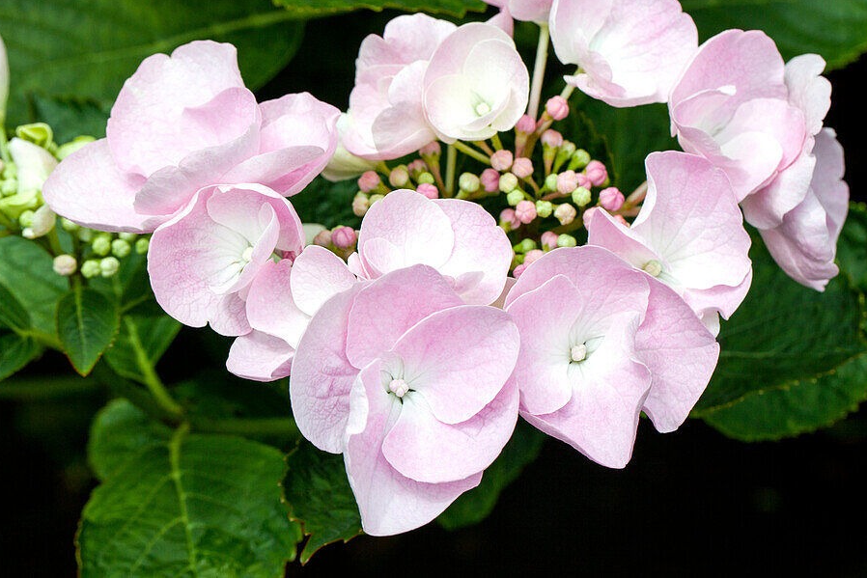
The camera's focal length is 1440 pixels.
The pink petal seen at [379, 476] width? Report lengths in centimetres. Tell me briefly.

About 2.4 centimetres.

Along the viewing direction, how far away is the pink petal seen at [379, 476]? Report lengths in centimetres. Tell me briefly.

Roughly 22.3 centimetres.

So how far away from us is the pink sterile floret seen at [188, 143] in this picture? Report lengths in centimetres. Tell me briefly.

Somewhere near 23.5 centimetres.

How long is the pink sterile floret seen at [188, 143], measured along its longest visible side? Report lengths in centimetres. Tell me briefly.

It measures roughly 4.9 centimetres.

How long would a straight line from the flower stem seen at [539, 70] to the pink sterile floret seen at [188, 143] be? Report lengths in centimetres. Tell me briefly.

Close to 6.3 centimetres.

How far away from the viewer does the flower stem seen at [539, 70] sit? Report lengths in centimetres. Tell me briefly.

It's roughly 25.4 centimetres from the lens.

